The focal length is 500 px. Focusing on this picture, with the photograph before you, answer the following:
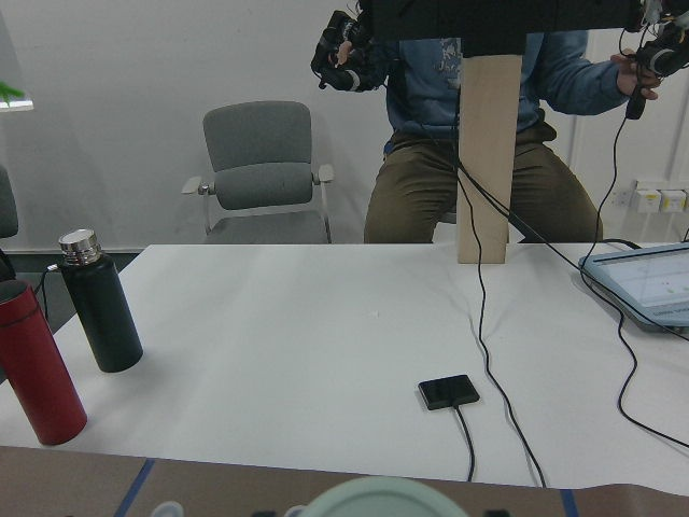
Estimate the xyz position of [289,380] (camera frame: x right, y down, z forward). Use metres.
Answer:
(-0.084, 0.181, 0.753)

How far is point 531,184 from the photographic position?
1.21 metres

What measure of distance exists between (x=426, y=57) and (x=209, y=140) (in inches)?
43.29

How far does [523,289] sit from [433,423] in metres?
0.38

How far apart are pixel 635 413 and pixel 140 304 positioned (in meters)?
0.85

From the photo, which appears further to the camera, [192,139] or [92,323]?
[192,139]

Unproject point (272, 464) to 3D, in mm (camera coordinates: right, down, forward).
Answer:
(-89, 254, 621)

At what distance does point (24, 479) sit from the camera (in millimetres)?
498

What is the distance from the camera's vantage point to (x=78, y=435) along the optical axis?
686 millimetres

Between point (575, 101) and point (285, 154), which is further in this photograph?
point (285, 154)

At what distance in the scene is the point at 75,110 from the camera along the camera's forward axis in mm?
2312

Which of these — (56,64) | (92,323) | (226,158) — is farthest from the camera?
(56,64)

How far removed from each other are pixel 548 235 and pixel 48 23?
2.21m

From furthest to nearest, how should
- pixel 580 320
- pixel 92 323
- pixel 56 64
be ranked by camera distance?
pixel 56 64
pixel 580 320
pixel 92 323

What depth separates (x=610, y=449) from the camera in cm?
60.5

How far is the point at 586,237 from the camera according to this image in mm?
1150

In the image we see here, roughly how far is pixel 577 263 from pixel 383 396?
52.7 centimetres

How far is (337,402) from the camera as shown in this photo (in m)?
0.71

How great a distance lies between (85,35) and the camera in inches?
84.20

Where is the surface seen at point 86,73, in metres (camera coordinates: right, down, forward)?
(-1.150, -0.834, 2.223)

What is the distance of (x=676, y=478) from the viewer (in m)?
0.56

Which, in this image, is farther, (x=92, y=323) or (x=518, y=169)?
(x=518, y=169)

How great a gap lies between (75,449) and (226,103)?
182.7cm
